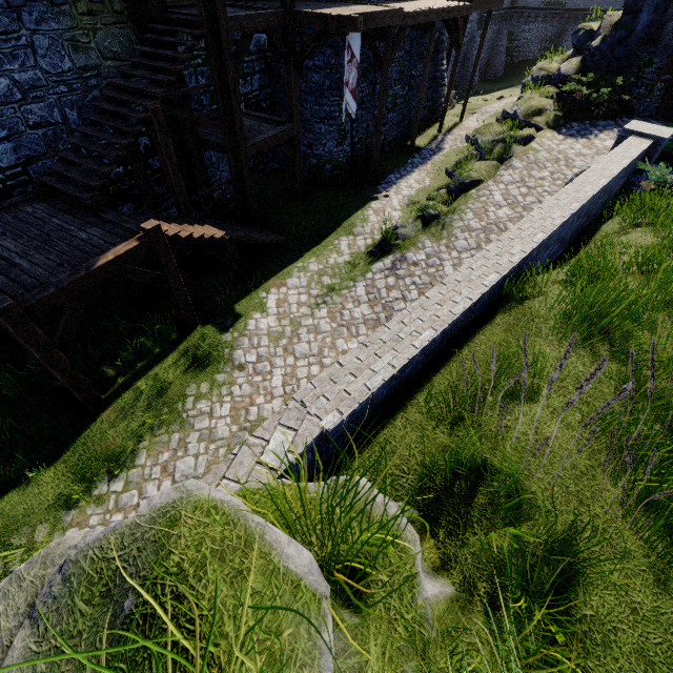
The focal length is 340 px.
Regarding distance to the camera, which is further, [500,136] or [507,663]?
[500,136]

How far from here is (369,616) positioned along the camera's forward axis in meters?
1.86

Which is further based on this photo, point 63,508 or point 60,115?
point 60,115

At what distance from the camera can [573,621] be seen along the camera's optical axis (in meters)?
2.07

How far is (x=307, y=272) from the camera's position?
37.2 ft

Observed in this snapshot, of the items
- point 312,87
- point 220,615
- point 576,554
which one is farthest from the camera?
point 312,87

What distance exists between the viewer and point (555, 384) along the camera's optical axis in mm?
3342

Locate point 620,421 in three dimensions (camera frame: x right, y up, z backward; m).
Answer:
(2.31, -0.69, -2.73)

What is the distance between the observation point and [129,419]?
7801 mm

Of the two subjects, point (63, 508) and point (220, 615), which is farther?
point (63, 508)

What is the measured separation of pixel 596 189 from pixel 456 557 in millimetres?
7116

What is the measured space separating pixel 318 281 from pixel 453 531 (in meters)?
9.22

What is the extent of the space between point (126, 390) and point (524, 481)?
854 cm

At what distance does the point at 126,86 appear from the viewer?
8453 millimetres

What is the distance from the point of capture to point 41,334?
6.09 meters

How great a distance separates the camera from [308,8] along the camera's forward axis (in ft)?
35.3

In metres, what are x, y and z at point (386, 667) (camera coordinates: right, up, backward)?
(0.25, -1.68, -1.71)

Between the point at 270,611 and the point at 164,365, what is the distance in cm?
839

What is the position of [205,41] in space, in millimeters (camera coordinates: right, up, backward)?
(-3401, 7663, -8742)

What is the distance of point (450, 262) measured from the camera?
420 inches

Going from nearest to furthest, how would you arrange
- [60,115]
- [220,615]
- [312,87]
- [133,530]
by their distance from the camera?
[220,615]
[133,530]
[60,115]
[312,87]

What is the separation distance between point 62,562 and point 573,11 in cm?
5813

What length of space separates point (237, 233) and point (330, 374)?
8267 mm
